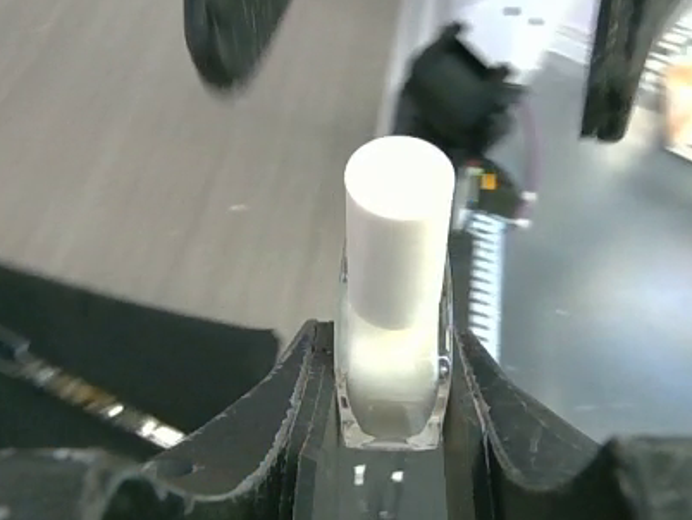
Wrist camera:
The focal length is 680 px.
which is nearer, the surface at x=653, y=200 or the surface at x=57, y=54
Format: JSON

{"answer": "surface at x=57, y=54"}

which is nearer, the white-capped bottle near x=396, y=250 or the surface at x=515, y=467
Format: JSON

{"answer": "surface at x=515, y=467"}

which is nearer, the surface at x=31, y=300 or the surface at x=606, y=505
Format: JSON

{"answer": "surface at x=606, y=505"}

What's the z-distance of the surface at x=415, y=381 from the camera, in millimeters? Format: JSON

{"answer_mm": 114}

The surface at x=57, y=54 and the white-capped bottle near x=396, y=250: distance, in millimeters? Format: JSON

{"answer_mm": 543}

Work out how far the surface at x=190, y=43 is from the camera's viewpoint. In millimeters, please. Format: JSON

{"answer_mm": 102}

